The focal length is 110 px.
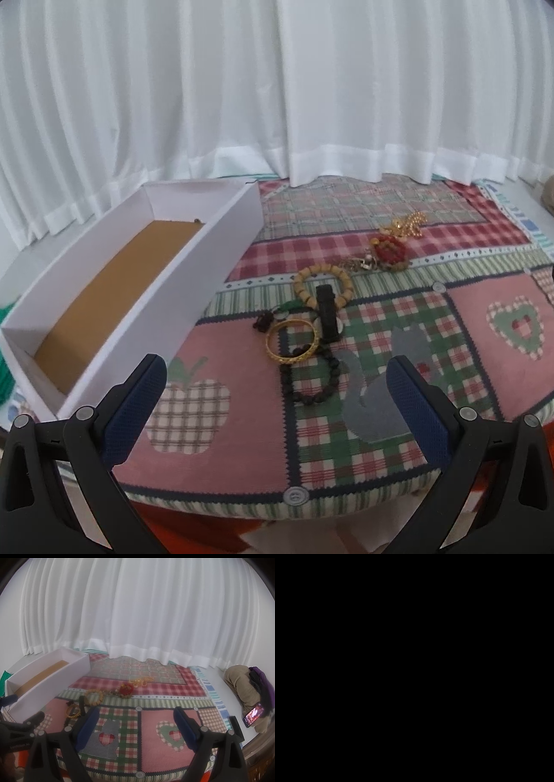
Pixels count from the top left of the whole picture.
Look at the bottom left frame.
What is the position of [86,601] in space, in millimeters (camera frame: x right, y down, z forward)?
(-323, -497, 511)

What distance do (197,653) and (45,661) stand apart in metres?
1.04

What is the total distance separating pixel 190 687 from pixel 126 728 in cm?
38.5

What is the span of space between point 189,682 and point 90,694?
506 millimetres

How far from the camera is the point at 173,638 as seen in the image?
1.889 feet

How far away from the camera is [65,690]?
395mm

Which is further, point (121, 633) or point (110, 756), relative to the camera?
point (121, 633)

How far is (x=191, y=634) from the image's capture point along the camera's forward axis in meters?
0.57

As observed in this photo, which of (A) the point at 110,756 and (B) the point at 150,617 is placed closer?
(A) the point at 110,756

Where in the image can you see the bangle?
(73,711)

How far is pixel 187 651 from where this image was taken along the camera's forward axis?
0.62m

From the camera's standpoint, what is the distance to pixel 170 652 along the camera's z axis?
0.61 m

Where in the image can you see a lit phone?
[253, 714]

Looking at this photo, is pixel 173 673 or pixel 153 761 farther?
pixel 173 673

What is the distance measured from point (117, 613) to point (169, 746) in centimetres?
65.7

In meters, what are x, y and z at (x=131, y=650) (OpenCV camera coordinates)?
(-0.024, -0.170, 0.678)

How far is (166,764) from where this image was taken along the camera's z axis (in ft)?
0.67

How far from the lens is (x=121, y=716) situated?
336 mm

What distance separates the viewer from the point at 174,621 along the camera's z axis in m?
0.53
